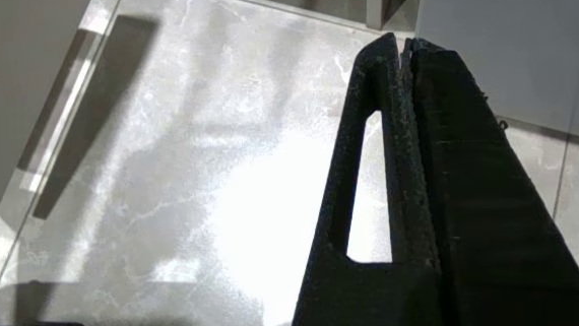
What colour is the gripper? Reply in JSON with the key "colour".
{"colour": "black"}

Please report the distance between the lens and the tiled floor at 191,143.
That's 83.2 cm.

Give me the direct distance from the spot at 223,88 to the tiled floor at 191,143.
The distance is about 7.9 cm.

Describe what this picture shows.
A dark gripper points out over a shiny, pale floor with faint marbling, with plain grey surfaces around the edges.

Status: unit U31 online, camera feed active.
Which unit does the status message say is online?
The status message says unit U31 is online.

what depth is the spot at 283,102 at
About 82.8 cm from the camera.

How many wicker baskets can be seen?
There are no wicker baskets in view.

